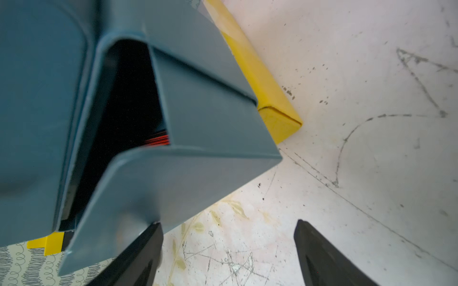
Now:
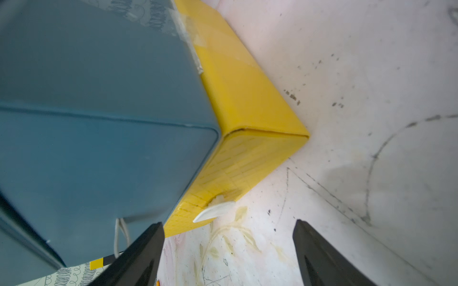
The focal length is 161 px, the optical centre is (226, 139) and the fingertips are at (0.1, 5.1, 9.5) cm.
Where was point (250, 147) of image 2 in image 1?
[268, 123]
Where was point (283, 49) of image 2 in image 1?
[284, 53]
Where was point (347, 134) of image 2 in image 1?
[328, 124]
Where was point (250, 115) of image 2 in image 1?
[272, 98]
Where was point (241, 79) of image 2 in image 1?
[258, 71]
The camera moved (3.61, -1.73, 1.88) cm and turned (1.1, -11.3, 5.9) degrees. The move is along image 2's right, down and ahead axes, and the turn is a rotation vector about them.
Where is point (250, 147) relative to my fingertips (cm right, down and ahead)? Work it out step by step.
In image 1: (268, 123)
Lens distortion: small
Corrected for the turn = (268, 123) rotated by (-1.1, 11.3, -5.9) degrees = (302, 119)
Shift in x = 302 - 250 = 52 px
Pixels from centre = 302 - 226 = 76 px
Depth = (focal length · move right - pixels from centre · move ahead) / shift = (161 · 3.61 - 76 · 1.88) / 52 = (581.21 - 142.88) / 52 = 438.33 / 52 = 8.4 cm
Right of the camera = (x - centre x) · depth / focal length = (250 - 226) · 8.4 / 161 = 1.3 cm
Down from the camera = (y - centre y) · depth / focal length = (147 - 139) · 8.4 / 161 = 0.4 cm
Offset = (right, down, depth) - fingertips = (1.3, 0.4, 8.4) - (0.1, 5.1, 9.5) = (1.2, -4.7, -1.1) cm
Between the fingers? no
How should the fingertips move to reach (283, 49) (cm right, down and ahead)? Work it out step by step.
In image 1: (284, 53)
Lens distortion: small
Corrected for the turn = (284, 53) rotated by (-1.1, 11.3, -5.9) degrees = (312, 42)
Shift in x = 312 - 283 = 29 px
Pixels from centre = 312 - 226 = 86 px
Depth = (focal length · move right - pixels from centre · move ahead) / shift = (161 · 3.61 - 86 · 1.88) / 29 = (581.21 - 161.68) / 29 = 419.53 / 29 = 14.5 cm
Right of the camera ≈ 5.1 cm
Down from the camera ≈ -7.7 cm
Offset = (right, down, depth) - fingertips = (5.1, -7.7, 14.5) - (0.1, 5.1, 9.5) = (5.0, -12.8, 5.0) cm
Between the fingers? no
